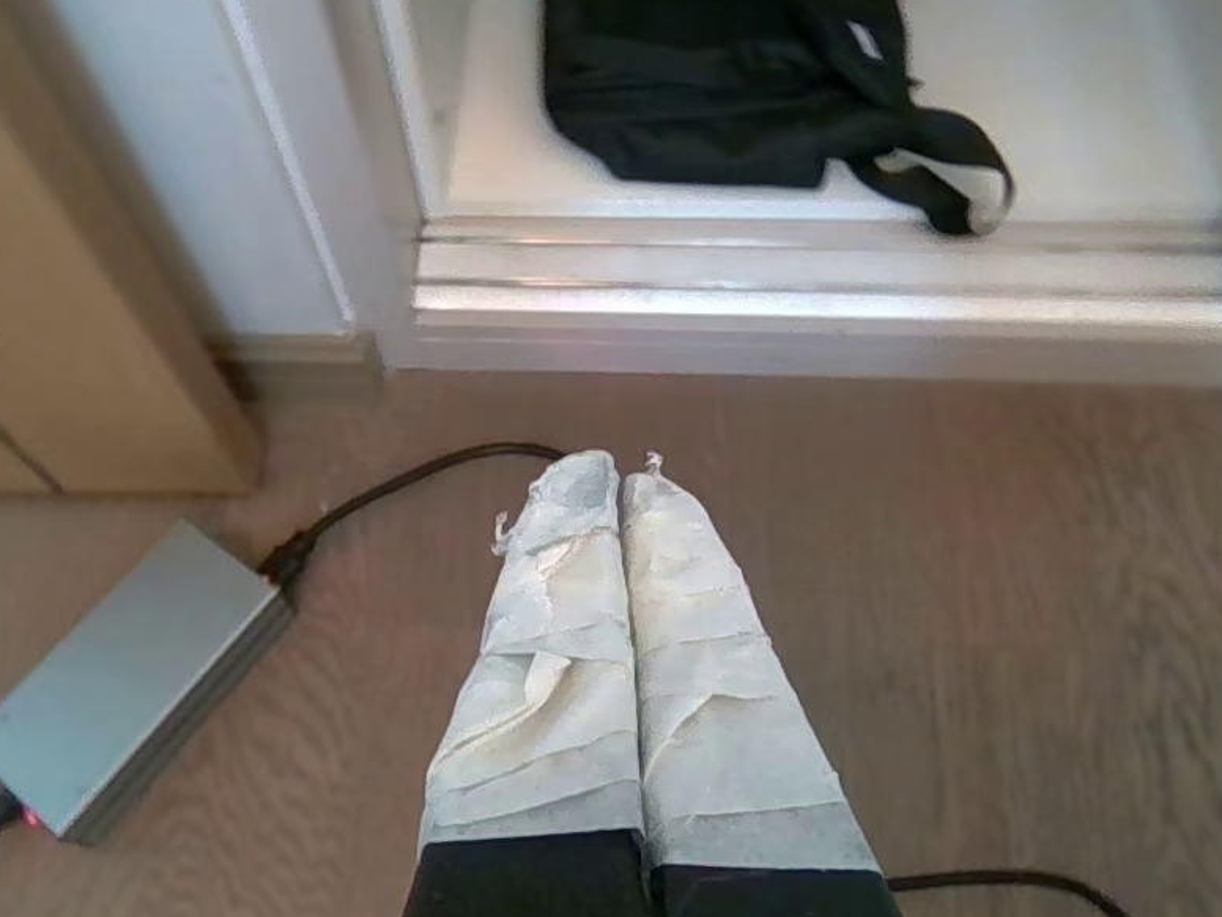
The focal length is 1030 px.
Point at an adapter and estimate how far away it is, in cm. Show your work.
Location: (79, 736)
Opposite edges: (21, 801), (244, 565)
Size in pixels = √((244 - 21)² + (801 - 565)²) = 325 px
Physical size ≈ 21.7 cm
Depth = focal length · physical size / size in pixels = 1030 · 21.7 / 325 = 68.8 cm
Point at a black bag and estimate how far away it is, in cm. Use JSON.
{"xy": [723, 54], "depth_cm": 76.2}
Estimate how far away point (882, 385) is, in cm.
83.5
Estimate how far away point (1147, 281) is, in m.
0.769
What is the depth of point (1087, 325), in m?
0.768
